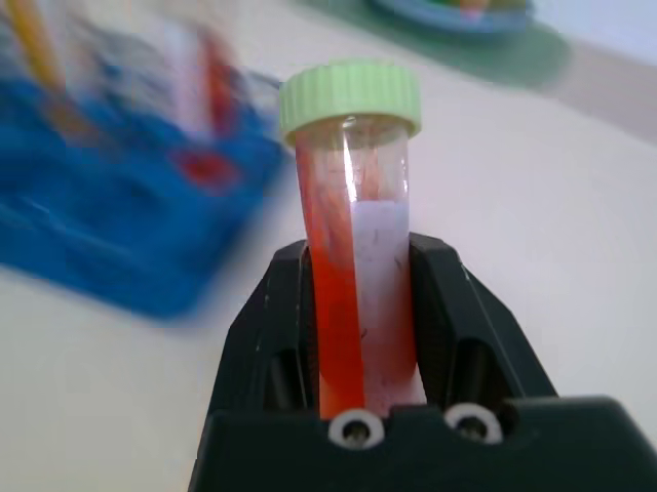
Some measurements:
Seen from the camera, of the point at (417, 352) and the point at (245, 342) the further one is the point at (417, 352).
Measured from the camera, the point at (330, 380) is 3.6 inches away.
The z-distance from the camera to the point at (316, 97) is 3.2 inches.
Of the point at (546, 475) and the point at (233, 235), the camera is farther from the point at (233, 235).
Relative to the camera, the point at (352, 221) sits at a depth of 3.4 inches.
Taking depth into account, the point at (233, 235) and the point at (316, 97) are 4.8 inches apart.
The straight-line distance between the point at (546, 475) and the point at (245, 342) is 1.8 inches.
